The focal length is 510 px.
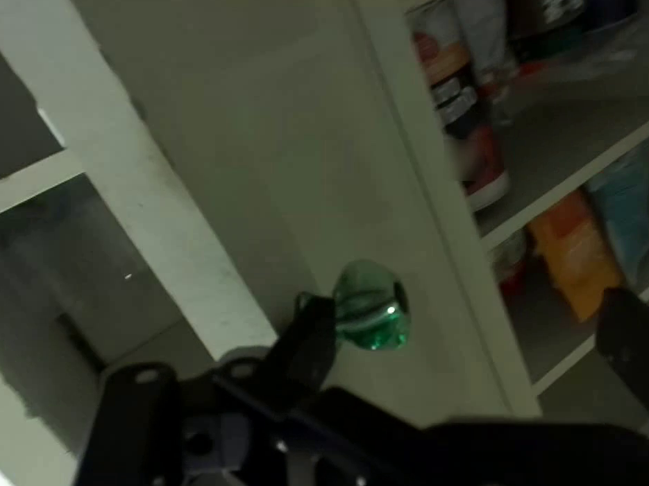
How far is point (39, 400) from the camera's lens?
442 millimetres

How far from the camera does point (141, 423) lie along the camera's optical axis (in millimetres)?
94

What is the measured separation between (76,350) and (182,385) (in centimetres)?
62.4

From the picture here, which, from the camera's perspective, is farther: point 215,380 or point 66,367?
point 66,367

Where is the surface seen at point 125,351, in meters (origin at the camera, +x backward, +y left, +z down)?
(-0.703, 0.265, 0.146)

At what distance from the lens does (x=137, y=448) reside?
0.087 metres

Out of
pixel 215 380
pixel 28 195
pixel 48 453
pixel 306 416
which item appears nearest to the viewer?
pixel 306 416

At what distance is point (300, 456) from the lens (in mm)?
100

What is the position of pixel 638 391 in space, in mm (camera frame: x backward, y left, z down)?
(-129, -83, 39)

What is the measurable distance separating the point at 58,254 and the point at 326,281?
0.537m

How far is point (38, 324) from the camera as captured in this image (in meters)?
0.570

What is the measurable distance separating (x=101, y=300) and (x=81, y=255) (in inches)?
2.82

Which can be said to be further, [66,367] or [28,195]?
[66,367]

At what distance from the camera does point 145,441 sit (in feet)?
0.293

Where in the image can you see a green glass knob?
(371, 305)

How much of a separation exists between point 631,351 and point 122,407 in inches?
4.99

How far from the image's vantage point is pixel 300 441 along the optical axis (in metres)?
0.098

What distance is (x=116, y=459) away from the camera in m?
0.086
